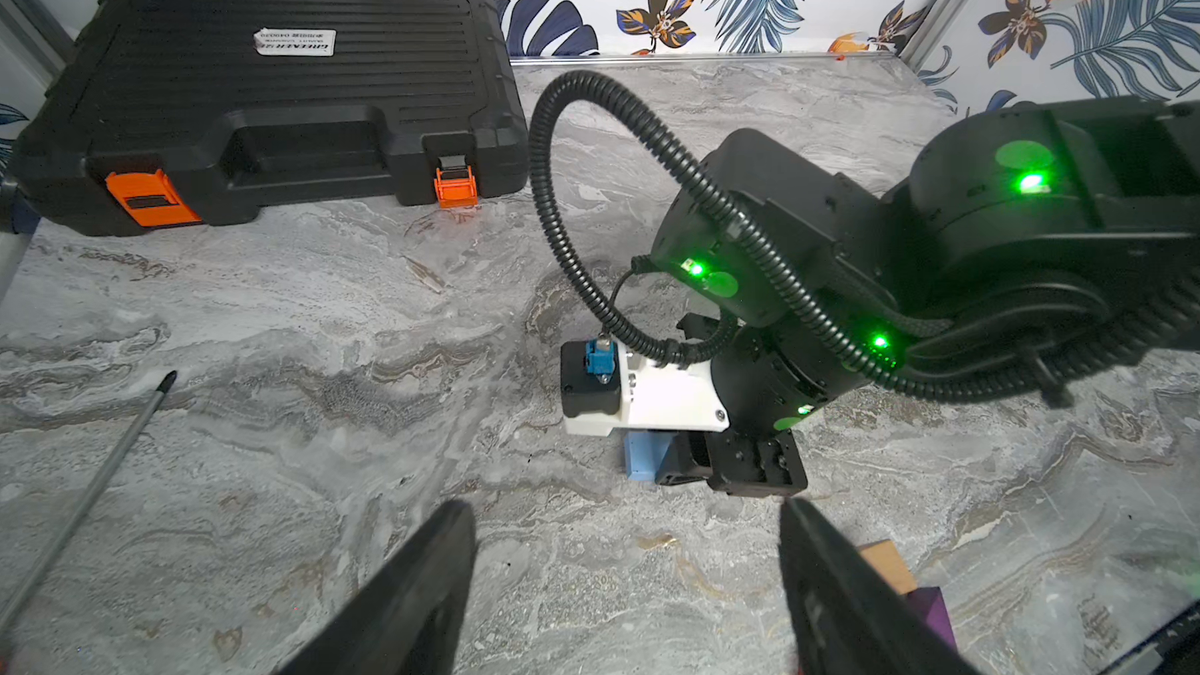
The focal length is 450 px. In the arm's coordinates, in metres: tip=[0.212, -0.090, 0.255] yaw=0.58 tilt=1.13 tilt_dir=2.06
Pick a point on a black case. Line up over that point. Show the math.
Black case: pixel (259, 130)
Where the gripper would land: (559, 599)
Gap right in the image ≈ -0.281 m
Gap up in the image ≈ 0.299 m
Image right, in the arm's axes = (cos(yaw), sin(yaw)) = (cos(0.58), sin(0.58)) = (0.836, 0.548)
Image up, in the arm's axes = (-sin(yaw), cos(yaw)) = (-0.548, 0.836)
Move = gap right * image right + gap up * image up = -0.281 * (0.836, 0.548) + 0.299 * (-0.548, 0.836) = (-0.399, 0.096) m
Goal = tip + move = (0.212, -0.090) + (-0.399, 0.096) = (-0.187, 0.006) m
Length of the move = sqrt((-0.399)^2 + 0.096^2) = 0.410 m
Lined up to begin with (within 0.02 m)? 0.410 >= 0.02, so no
